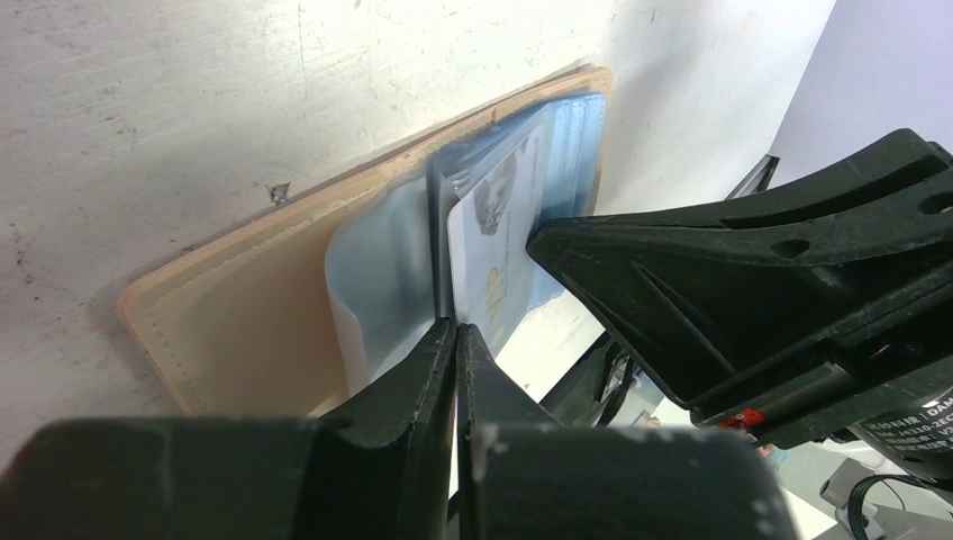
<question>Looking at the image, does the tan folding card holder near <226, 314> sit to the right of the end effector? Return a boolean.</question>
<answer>False</answer>
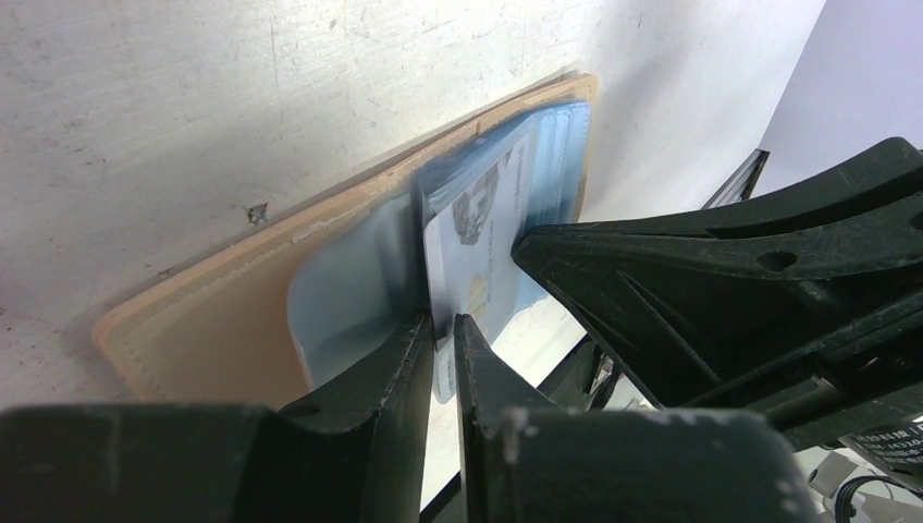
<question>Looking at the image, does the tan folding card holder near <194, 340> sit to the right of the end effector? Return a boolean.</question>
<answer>False</answer>
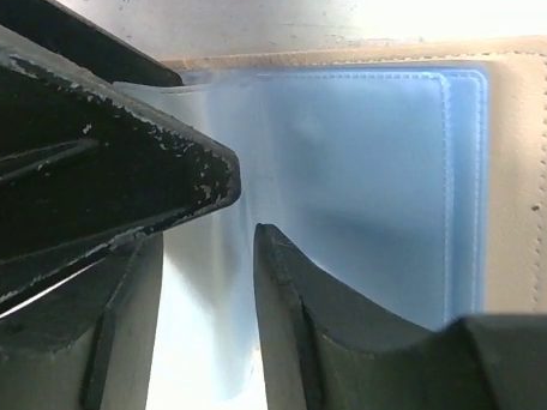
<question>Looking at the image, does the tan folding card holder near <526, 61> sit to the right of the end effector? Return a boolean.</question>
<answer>True</answer>
